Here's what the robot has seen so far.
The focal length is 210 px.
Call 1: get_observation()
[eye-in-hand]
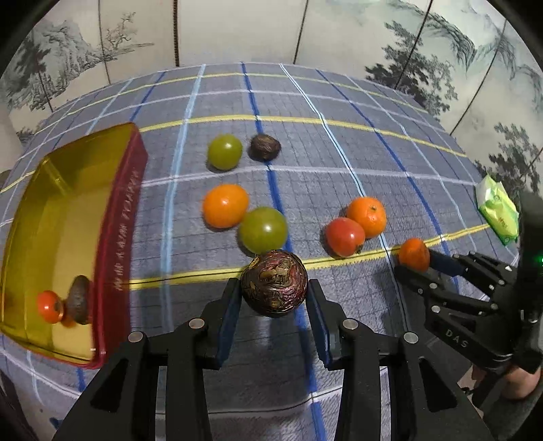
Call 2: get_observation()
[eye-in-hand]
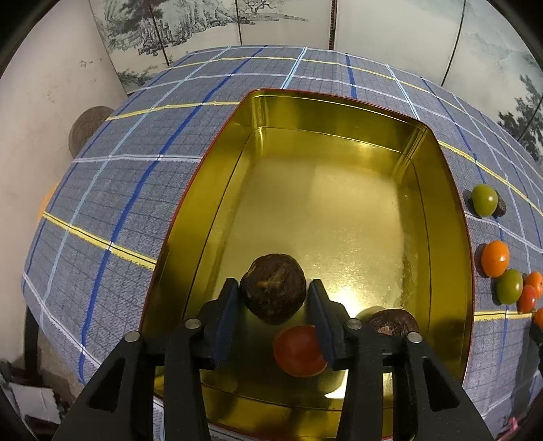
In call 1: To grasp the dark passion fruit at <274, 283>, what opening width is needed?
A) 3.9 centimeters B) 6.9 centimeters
A) 3.9 centimeters
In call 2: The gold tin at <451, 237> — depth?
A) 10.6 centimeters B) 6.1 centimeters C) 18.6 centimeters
A) 10.6 centimeters
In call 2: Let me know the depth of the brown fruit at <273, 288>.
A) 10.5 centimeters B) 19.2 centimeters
A) 10.5 centimeters
